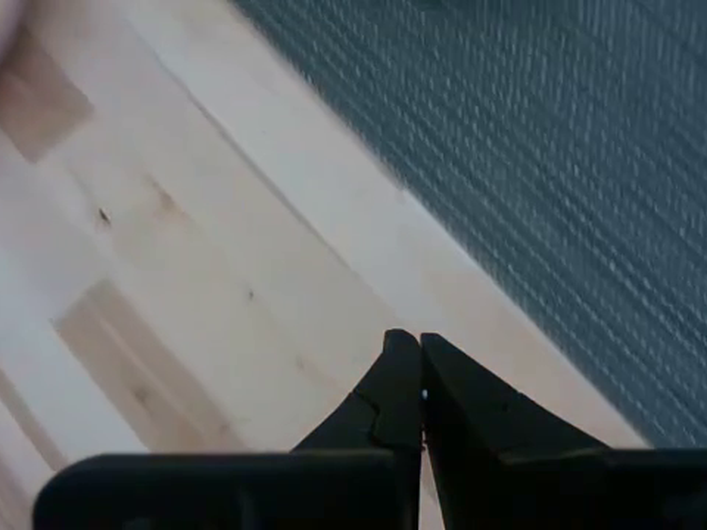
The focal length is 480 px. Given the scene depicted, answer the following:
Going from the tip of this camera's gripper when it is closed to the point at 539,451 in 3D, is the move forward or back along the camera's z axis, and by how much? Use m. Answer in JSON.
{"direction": "back", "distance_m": 0.052}

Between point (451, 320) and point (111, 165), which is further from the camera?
point (111, 165)

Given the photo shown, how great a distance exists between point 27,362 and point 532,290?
0.252m

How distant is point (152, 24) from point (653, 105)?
0.259 meters

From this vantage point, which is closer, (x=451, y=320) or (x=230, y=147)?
(x=451, y=320)

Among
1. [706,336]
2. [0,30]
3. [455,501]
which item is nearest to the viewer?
[455,501]

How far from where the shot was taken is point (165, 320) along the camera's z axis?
9.46 inches

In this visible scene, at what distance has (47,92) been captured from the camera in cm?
26.2

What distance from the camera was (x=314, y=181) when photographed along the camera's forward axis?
9.45 inches

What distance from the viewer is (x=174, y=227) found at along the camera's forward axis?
0.805 ft

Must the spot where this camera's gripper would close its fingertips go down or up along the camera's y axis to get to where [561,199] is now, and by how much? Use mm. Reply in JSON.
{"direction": "up", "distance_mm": 52}

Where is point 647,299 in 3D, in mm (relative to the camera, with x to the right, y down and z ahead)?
(138, 16, 217)

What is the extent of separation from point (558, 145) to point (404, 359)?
183mm

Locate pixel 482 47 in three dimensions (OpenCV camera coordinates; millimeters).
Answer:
(65, -109, 238)

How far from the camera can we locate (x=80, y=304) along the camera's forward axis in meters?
0.246

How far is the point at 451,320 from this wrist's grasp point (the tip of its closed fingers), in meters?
0.122

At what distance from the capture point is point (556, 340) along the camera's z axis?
22.0 centimetres

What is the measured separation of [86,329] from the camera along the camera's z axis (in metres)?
0.244

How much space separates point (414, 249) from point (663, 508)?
7.76 inches

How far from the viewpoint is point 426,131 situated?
0.236 meters

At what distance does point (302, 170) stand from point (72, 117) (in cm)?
12.7

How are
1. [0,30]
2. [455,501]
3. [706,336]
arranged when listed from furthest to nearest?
[0,30] → [706,336] → [455,501]

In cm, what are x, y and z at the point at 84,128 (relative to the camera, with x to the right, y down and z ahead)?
(-14.0, -7.1, 25.7)

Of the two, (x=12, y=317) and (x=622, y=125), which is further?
(x=12, y=317)

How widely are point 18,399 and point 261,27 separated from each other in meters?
0.225

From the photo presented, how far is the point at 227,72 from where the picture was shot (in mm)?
252

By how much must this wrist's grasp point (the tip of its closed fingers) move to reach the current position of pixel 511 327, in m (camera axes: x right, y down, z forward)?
(0.059, 0.009, 0.114)
